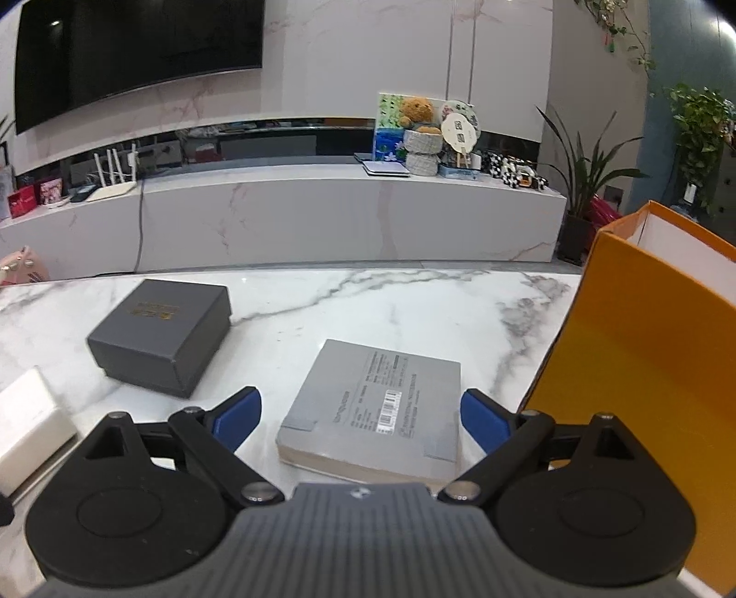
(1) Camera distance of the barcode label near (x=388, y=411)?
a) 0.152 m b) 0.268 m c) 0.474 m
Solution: a) 0.152 m
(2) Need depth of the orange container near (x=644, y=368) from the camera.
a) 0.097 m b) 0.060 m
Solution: a) 0.097 m
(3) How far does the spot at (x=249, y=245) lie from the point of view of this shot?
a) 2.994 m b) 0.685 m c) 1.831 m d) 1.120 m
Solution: d) 1.120 m
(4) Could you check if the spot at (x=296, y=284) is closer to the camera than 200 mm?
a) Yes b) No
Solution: b) No
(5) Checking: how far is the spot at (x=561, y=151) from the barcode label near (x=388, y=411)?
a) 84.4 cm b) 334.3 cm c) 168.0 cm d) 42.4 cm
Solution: c) 168.0 cm
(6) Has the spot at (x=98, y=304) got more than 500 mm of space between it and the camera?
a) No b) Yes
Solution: a) No
